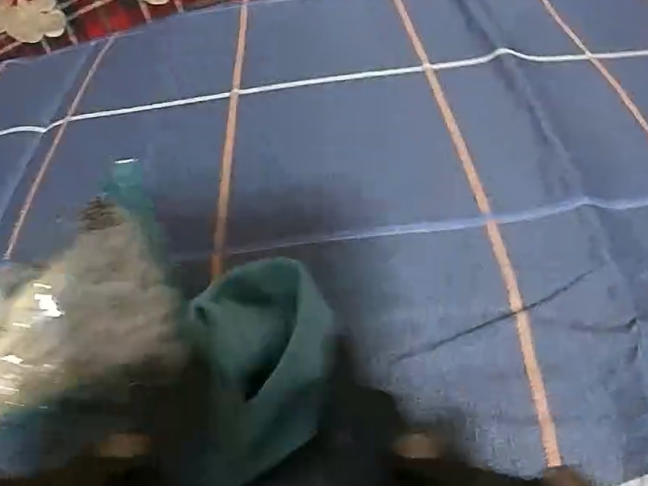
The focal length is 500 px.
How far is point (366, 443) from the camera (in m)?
0.08
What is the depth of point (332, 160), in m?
0.18
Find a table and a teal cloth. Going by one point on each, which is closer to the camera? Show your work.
Table: at (622, 167), depth ≈ 14.7 cm
Teal cloth: at (271, 361), depth ≈ 10.6 cm
Comparison: 10.6 < 14.7
Closer: teal cloth
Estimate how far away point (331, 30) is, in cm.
24.4
